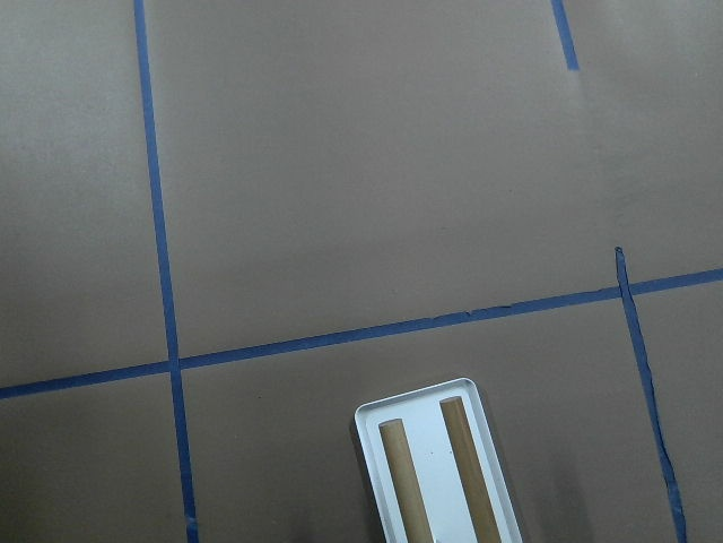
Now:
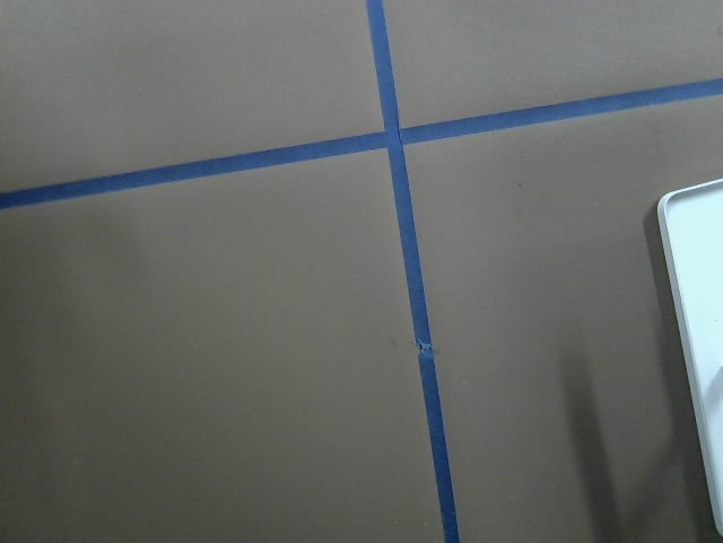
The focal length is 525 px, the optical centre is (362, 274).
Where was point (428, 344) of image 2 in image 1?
[194, 518]
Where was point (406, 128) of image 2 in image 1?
[183, 358]
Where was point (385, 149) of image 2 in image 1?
[169, 373]
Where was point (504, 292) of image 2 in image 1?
[248, 478]
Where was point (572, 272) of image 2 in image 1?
[298, 463]
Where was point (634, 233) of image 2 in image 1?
[342, 434]
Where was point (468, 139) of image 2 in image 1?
[224, 366]
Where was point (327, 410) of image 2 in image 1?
out of view
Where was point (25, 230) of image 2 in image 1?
out of view
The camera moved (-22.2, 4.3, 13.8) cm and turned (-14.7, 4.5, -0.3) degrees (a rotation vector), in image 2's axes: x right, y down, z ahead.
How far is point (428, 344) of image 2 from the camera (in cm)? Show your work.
Match in image 1: (194, 518)
Lens distortion: small
With the camera's turn undone = (194, 518) rotated by (14.7, -4.5, 0.3) degrees = (162, 372)
Parallax in x = 162 - 428 = -266 px
Pixels from centre = 162 - 362 = -200 px
Depth = (focal length × move right - pixels from centre × move ahead) / parallax = (525 × (-22.2) - (-200) × 13.8) / (-266) = (-11655 - (-2760)) / (-266) = -8895 / (-266) = 33.4 cm
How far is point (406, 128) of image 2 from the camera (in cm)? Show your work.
Match in image 1: (183, 358)
Lens distortion: small
With the camera's turn undone = (183, 358) rotated by (14.7, -4.5, 0.3) degrees = (137, 222)
Parallax in x = 137 - 406 = -269 px
Pixels from centre = 137 - 362 = -225 px
Depth = (focal length × move right - pixels from centre × move ahead) / parallax = (525 × (-22.2) - (-225) × 13.8) / (-269) = (-11655 - (-3105)) / (-269) = -8550 / (-269) = 31.8 cm
